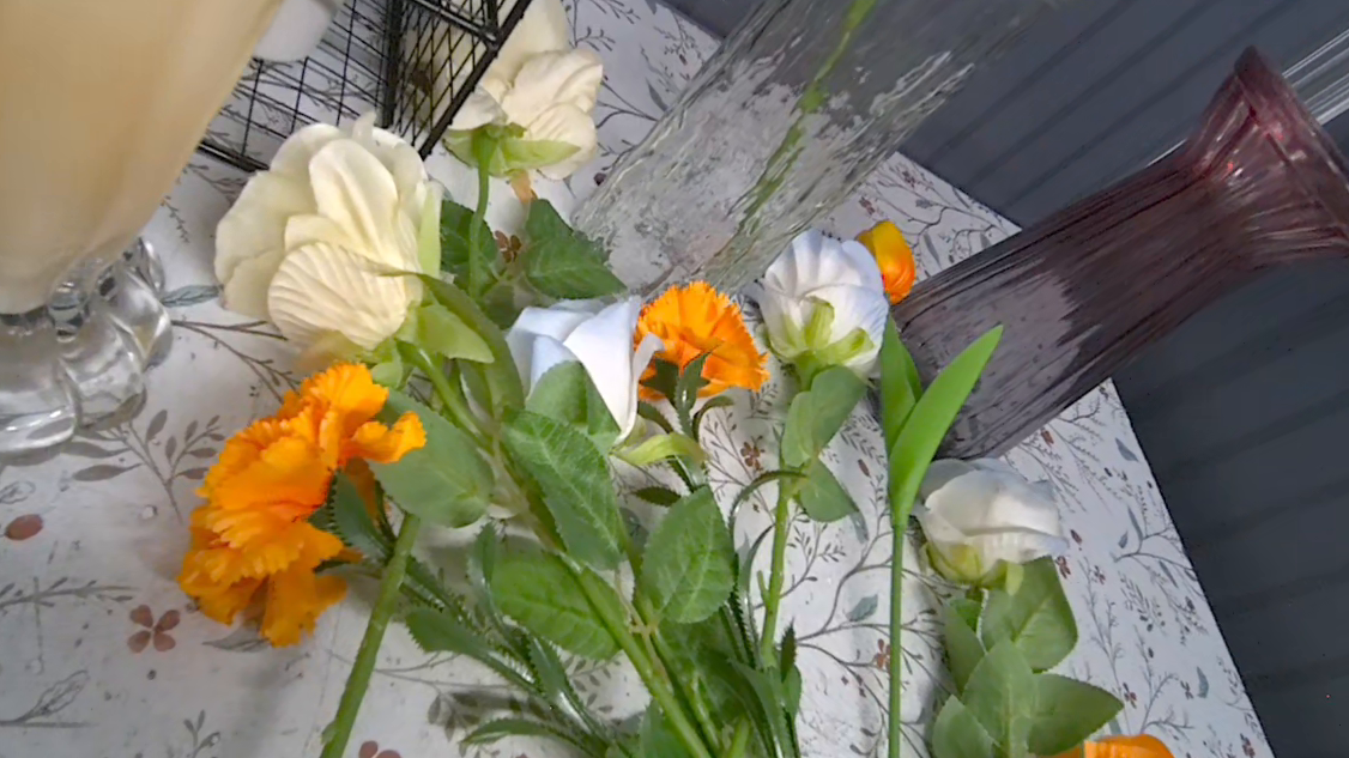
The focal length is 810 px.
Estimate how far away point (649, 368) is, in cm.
31.2
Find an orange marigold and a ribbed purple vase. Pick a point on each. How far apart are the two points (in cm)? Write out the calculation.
Orange marigold: pixel (699, 320), depth ~ 32.8 cm
Ribbed purple vase: pixel (1250, 200), depth ~ 33.2 cm
Gap in the image plane ~ 23.3 cm
Depth gap = 33.2 - 32.8 = 0.4 cm
Straight-line distance = sqrt(gap in the image plane**2 + depth gap**2) = sqrt(23.3**2 + 0.4**2) = 23.3 cm
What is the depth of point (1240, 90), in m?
0.329
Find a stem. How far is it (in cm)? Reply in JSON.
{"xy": [411, 525], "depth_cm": 23.3}
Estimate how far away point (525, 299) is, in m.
0.314
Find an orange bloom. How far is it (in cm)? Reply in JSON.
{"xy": [260, 550], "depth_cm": 19.1}
